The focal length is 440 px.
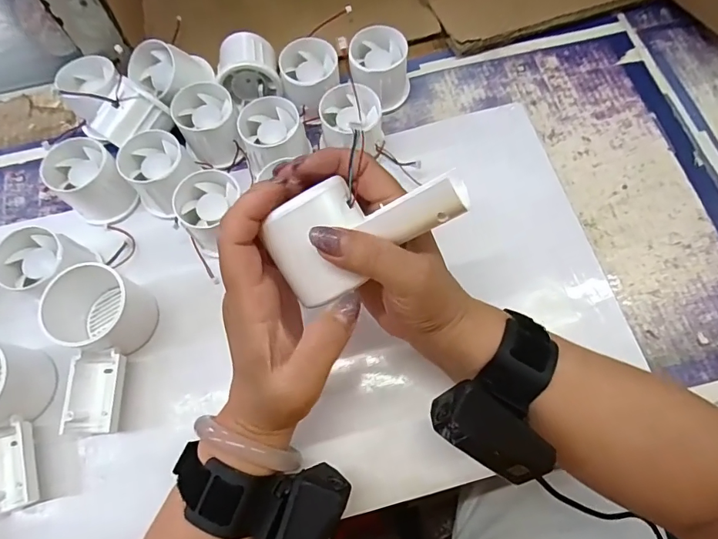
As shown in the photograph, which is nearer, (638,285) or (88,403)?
(88,403)

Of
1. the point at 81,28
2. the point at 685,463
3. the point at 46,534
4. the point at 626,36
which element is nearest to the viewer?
the point at 685,463

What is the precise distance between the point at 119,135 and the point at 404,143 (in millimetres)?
240

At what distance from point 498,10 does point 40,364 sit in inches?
20.25

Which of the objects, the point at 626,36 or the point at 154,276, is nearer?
the point at 154,276

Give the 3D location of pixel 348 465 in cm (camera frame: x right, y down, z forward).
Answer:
(-0.8, 15.2, 34.0)

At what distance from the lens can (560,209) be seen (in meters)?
0.37

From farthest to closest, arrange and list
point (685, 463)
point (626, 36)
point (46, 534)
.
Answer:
point (626, 36)
point (46, 534)
point (685, 463)

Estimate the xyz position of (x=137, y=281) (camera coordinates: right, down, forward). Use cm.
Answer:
(-17.8, 1.0, 35.1)

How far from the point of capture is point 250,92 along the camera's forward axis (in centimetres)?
40.3

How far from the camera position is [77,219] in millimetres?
378

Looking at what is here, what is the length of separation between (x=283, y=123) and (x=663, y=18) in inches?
15.66

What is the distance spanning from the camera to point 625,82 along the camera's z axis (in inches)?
16.30

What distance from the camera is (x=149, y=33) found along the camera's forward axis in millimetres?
448

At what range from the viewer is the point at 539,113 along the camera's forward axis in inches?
15.90

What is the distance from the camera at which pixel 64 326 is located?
0.32 metres

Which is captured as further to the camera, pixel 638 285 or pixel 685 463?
pixel 638 285

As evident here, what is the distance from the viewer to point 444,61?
427 mm

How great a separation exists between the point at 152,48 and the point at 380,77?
19.5cm

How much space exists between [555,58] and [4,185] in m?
0.53

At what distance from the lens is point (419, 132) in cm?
39.7

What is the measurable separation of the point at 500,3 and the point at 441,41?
2.90 inches

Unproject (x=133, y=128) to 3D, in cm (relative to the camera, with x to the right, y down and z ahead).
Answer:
(-18.5, -11.6, 36.0)
